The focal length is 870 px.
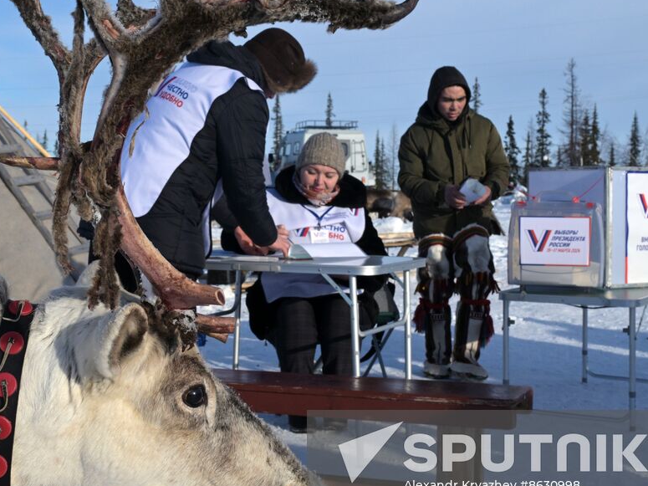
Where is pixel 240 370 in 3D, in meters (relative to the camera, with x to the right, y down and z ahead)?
(-0.46, 0.69, 4.76)

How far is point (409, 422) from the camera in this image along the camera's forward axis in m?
4.05

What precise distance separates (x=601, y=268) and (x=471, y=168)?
44.9 inches

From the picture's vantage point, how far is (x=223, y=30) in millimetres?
2018

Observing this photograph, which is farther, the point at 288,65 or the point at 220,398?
the point at 288,65

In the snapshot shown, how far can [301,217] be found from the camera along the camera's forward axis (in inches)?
224

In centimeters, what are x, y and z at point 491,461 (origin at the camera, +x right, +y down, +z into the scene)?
(90, 117, 486)

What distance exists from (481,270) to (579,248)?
654mm

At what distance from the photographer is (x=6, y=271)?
746 cm

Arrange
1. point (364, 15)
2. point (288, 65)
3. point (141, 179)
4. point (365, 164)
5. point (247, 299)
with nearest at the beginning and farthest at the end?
point (364, 15) → point (141, 179) → point (288, 65) → point (247, 299) → point (365, 164)

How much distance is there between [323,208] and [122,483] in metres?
3.77

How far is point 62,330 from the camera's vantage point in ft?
6.77

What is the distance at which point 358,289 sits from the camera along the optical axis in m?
5.58

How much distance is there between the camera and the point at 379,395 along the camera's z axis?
394 cm

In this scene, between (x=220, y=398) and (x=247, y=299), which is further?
(x=247, y=299)

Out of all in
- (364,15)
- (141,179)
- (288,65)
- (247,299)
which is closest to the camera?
(364,15)

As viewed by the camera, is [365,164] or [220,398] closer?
[220,398]

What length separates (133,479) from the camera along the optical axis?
6.93 ft

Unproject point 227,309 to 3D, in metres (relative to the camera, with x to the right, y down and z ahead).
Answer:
(-0.74, 0.50, 6.67)

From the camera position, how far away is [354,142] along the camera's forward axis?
28.4 metres

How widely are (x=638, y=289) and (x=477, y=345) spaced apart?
108 centimetres

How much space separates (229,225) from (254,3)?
3.64 metres

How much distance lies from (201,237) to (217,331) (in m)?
1.91
